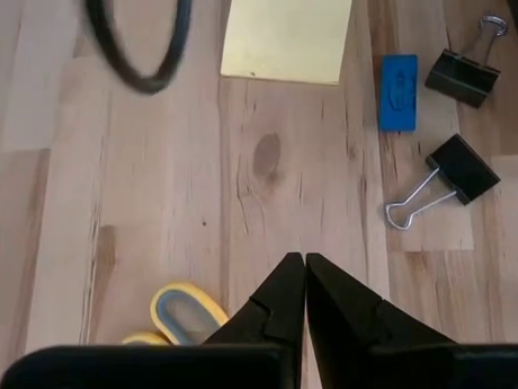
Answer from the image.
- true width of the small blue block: 19 mm
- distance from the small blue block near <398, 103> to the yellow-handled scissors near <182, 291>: 159 mm
